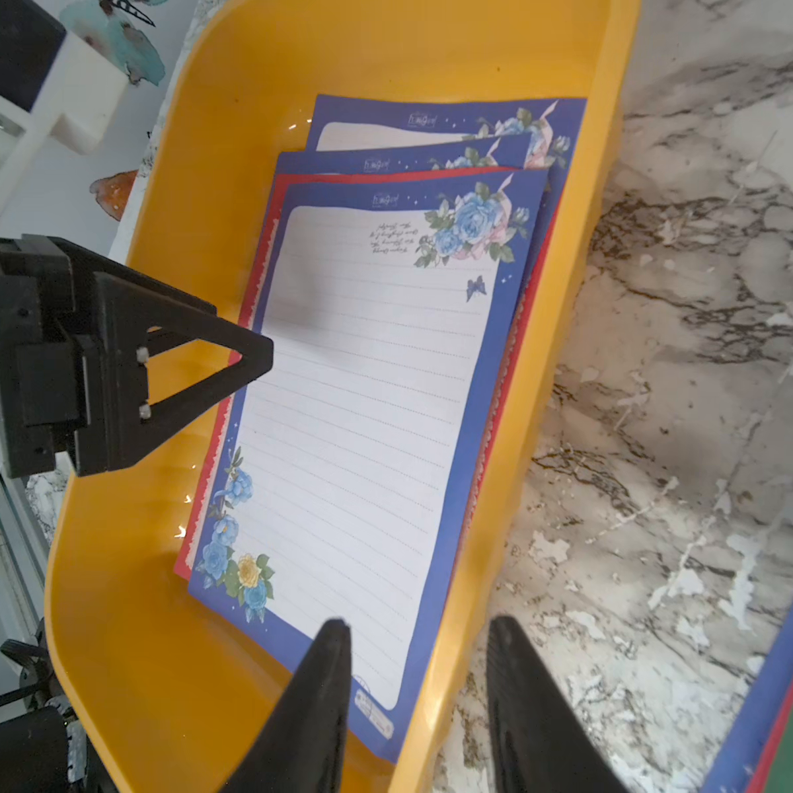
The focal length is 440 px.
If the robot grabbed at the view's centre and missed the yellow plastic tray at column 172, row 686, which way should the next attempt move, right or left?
left
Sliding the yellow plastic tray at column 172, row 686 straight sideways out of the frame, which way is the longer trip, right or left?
right
